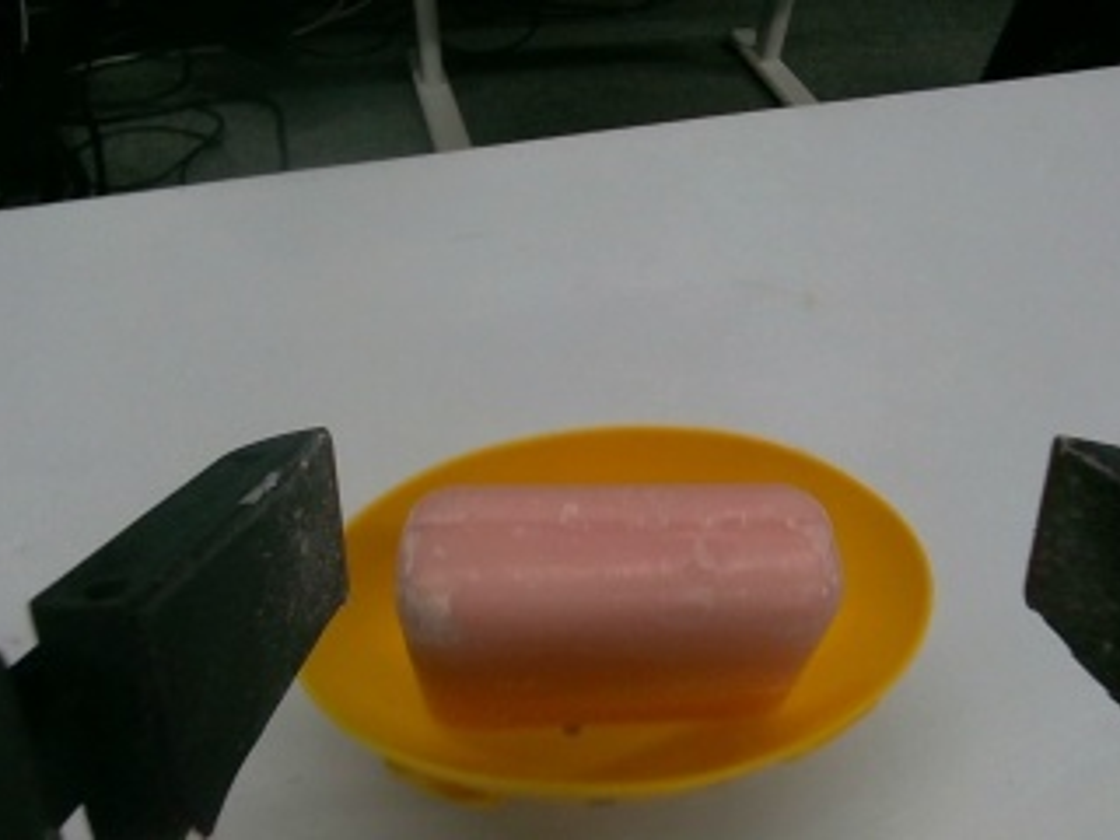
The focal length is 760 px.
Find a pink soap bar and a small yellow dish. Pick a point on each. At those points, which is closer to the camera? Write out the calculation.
Pink soap bar: at (610, 603), depth ~ 12.6 cm
Small yellow dish: at (631, 761), depth ~ 15.2 cm
Compare the depths: 12.6 < 15.2
Closer to the camera: pink soap bar
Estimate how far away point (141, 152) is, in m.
1.364
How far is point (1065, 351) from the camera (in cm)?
28.2
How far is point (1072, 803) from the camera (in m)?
0.186
